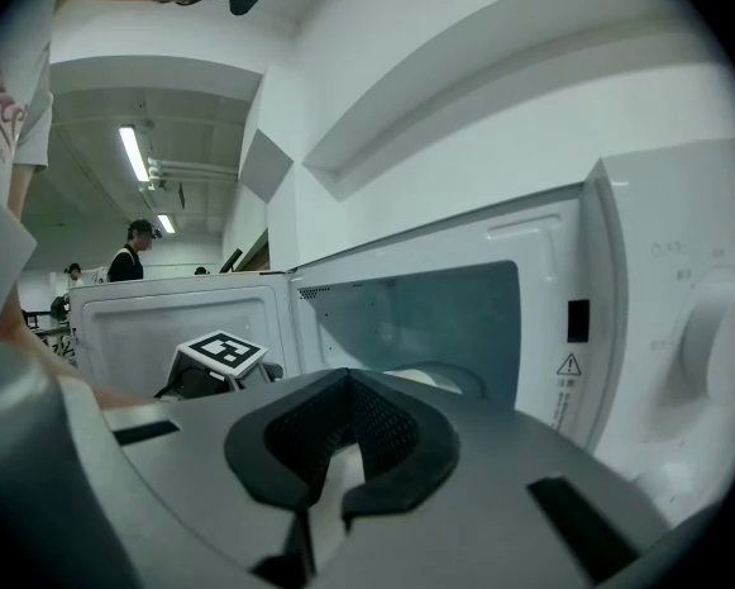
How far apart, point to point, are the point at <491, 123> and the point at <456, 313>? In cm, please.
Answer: 45.1 cm
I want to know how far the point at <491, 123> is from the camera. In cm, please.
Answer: 30.6 cm
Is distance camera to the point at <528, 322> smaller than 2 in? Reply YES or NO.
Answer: NO
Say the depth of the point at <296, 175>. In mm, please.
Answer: 622 mm
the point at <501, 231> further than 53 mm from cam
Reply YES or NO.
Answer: YES
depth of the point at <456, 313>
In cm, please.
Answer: 37.9 cm
